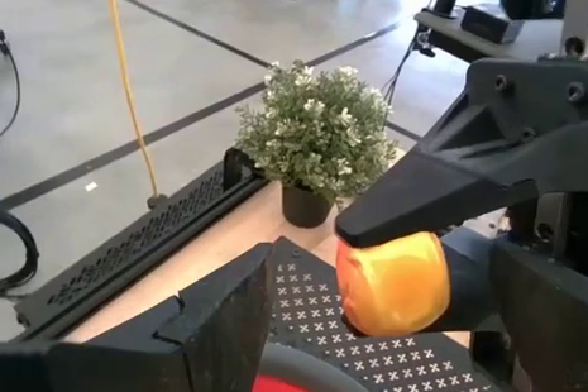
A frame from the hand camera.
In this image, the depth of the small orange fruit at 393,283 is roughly 0.093 m.
